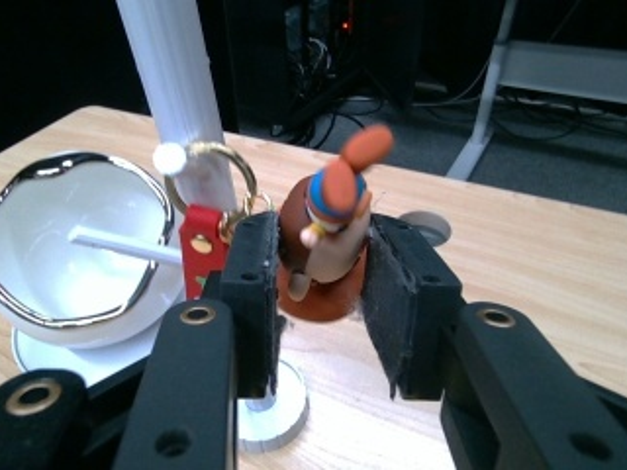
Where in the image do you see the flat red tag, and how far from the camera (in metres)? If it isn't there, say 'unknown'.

(198, 247), 0.13 m

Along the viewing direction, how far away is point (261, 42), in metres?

1.53 m

